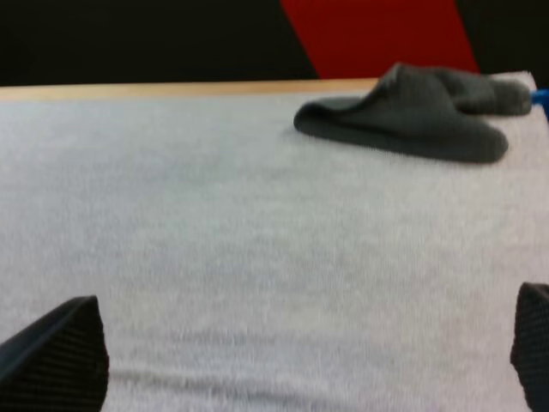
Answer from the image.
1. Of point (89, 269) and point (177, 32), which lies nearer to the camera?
point (89, 269)
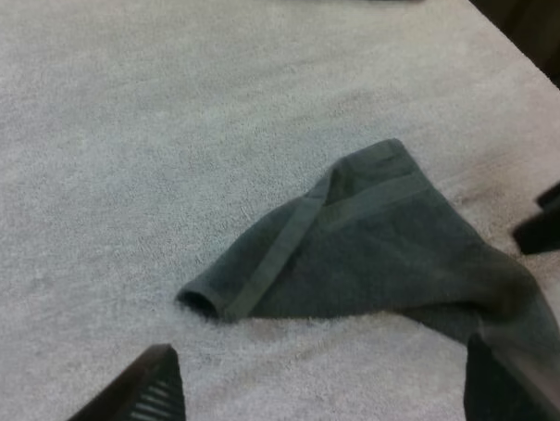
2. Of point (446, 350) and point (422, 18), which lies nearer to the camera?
point (446, 350)
